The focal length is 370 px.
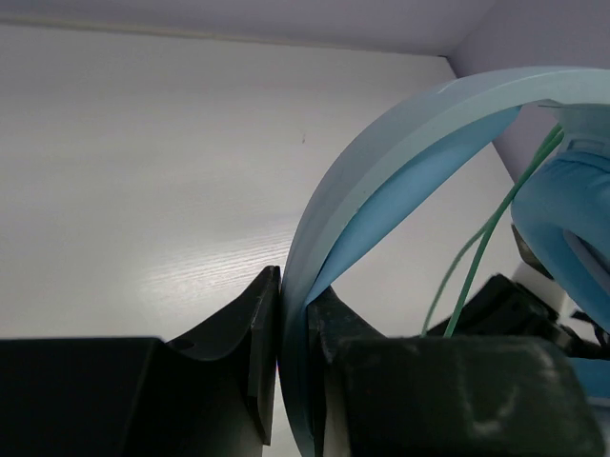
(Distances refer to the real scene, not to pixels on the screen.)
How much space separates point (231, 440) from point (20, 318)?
14.68 inches

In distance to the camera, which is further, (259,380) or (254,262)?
(254,262)

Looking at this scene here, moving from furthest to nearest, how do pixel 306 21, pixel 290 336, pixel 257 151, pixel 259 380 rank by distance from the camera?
pixel 306 21
pixel 257 151
pixel 290 336
pixel 259 380

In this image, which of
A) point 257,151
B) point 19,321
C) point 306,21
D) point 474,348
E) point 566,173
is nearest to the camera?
point 474,348

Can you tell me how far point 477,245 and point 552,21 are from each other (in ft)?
1.457

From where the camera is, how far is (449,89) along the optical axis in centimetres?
10.7

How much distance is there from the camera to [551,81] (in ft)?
0.327

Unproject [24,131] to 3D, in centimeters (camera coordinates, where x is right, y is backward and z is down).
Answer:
(-31.2, -40.6, -11.2)

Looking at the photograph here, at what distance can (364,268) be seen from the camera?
1.718 ft

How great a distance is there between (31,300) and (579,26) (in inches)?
35.53

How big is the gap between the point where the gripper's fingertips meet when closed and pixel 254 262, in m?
0.315

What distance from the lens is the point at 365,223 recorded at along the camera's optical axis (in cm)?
11.2

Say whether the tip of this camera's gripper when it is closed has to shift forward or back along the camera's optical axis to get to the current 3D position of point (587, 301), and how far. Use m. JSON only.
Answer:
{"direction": "forward", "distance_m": 0.021}

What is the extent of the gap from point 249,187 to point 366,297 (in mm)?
217

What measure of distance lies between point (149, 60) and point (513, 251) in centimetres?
67.2

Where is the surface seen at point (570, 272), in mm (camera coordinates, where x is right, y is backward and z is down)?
(121, -170, 18)

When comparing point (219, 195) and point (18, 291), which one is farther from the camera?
point (219, 195)

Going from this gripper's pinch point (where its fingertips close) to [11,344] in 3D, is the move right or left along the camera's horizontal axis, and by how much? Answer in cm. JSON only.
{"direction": "left", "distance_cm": 2.1}

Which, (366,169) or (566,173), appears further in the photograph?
(566,173)

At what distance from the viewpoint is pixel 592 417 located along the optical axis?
3.0 centimetres

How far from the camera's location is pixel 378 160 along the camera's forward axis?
0.331 feet

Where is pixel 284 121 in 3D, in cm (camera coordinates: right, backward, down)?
(-3.5, -56.9, -17.2)

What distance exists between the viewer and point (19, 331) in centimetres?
33.6

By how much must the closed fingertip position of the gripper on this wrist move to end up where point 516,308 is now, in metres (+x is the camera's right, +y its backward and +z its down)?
(0.163, -0.130, 0.041)

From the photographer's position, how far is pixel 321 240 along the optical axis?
106 millimetres

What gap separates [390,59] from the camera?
752 mm

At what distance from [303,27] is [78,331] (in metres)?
0.568
